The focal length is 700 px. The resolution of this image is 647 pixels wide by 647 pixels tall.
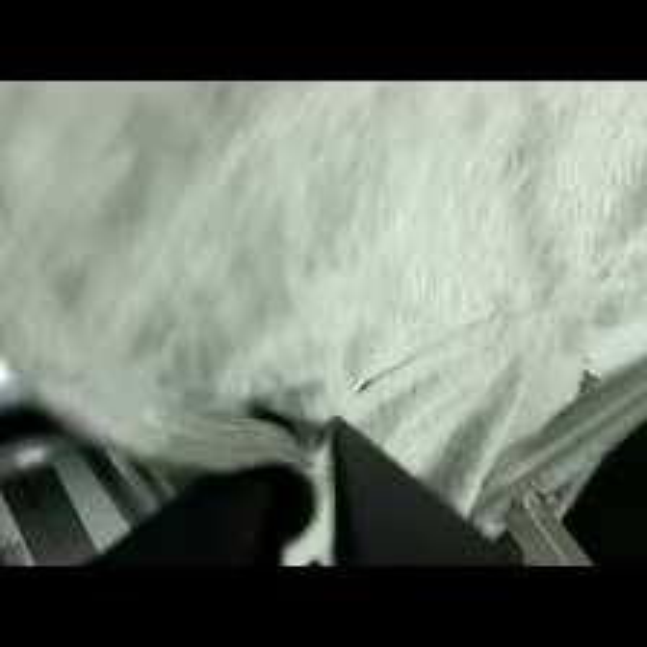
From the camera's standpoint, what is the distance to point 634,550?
18.59 inches
